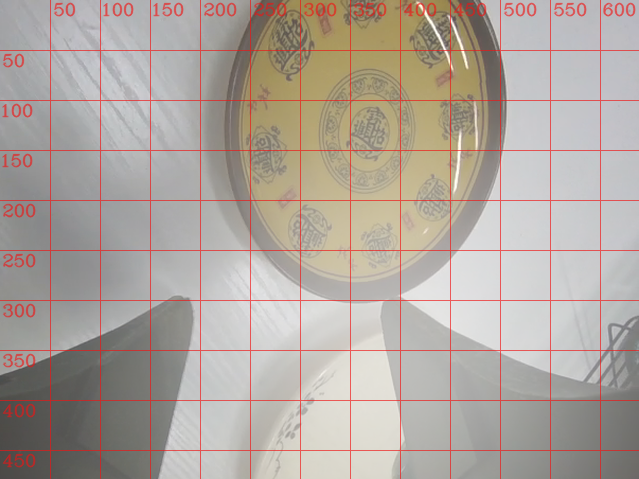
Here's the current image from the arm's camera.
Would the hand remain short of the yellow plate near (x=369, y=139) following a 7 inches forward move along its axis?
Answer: no
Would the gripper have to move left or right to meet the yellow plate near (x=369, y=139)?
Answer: right
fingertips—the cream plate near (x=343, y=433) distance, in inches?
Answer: 4.8
